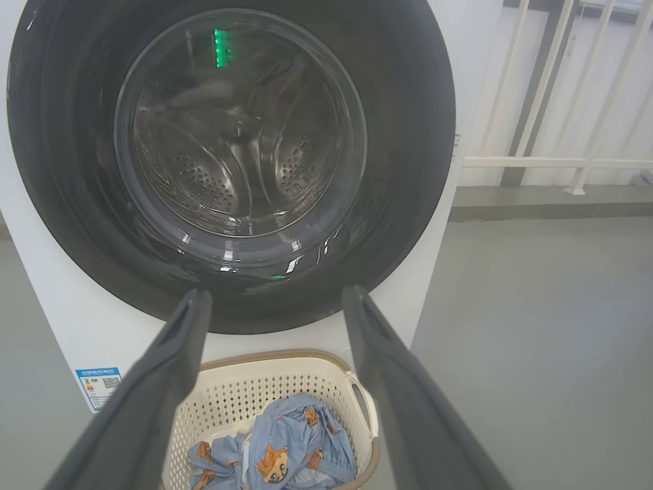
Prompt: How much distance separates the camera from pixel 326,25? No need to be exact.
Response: Approximately 33 centimetres

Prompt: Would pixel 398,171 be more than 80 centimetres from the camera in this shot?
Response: No

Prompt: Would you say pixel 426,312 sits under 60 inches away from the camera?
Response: Yes

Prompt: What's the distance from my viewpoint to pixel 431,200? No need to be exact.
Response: Approximately 43 centimetres

